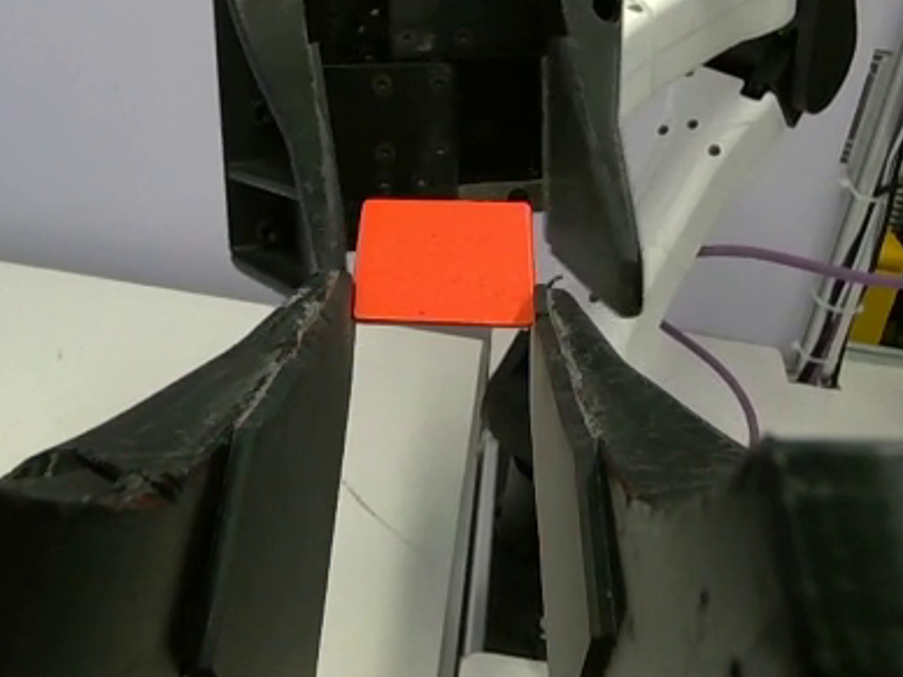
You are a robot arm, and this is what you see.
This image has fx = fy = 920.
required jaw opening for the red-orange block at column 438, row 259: 1 in
